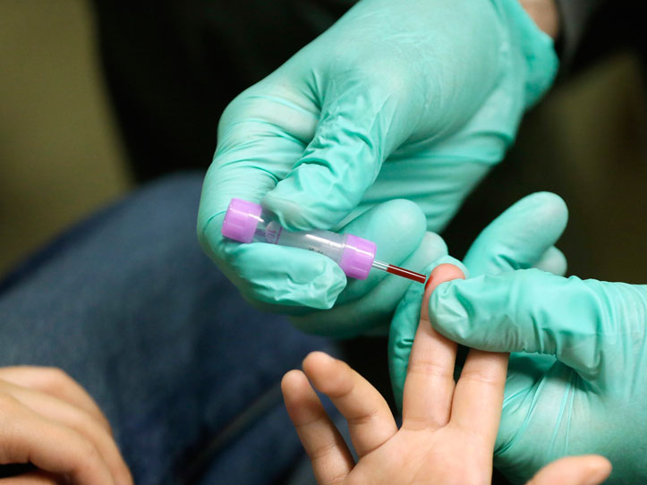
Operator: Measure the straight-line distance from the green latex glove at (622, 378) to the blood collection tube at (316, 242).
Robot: About 11.7 cm.
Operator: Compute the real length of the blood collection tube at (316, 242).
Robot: around 7.5 cm
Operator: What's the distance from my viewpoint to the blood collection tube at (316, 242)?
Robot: Somewhere near 32.1 cm.
